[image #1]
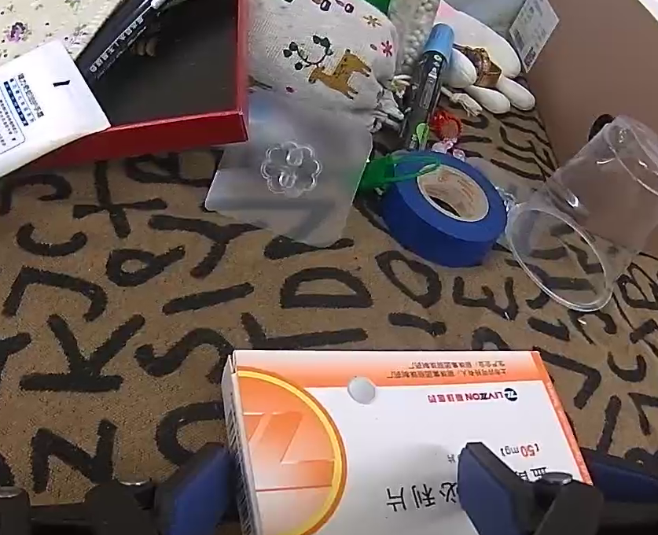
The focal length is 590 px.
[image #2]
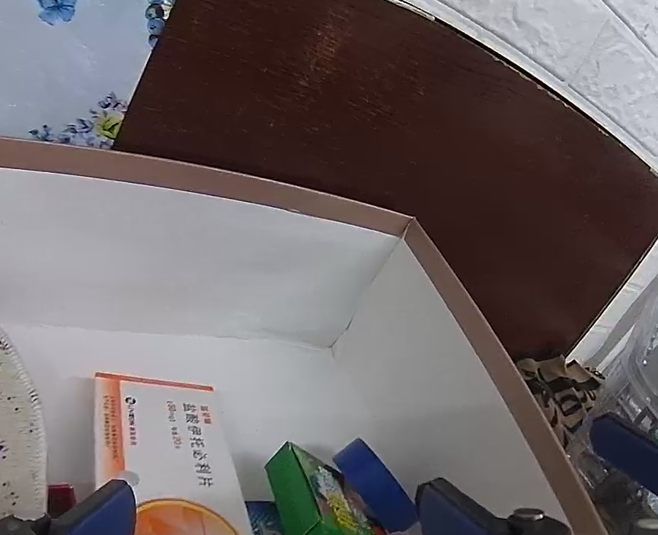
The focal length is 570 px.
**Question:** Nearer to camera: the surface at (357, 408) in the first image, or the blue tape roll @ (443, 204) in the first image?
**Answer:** The surface at (357, 408) in the first image

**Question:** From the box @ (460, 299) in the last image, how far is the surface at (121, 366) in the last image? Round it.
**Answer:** 0.19 m

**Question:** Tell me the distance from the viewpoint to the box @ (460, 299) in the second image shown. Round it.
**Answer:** 0.30 m

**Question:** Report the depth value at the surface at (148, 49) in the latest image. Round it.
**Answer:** 0.23 m

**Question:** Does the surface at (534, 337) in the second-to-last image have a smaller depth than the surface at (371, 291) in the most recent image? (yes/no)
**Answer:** Yes

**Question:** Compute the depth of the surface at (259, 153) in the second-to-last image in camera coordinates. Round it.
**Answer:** 0.23 m

